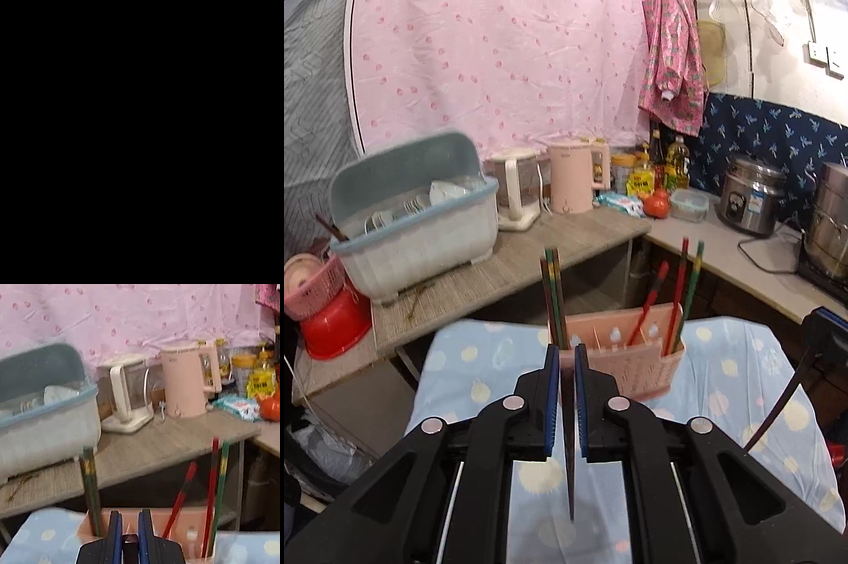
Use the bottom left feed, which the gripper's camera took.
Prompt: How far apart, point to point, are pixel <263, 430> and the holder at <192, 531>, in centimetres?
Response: ~54.1 centimetres

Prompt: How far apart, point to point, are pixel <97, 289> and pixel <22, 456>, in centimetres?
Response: ~58.8 centimetres

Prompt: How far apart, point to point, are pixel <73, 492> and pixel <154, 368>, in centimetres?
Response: ~58.1 centimetres

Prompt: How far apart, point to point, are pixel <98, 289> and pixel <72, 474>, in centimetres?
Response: ~60.4 centimetres

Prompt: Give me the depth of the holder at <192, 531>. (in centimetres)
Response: ~37.1 centimetres

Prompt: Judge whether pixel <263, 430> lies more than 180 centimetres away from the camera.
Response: No

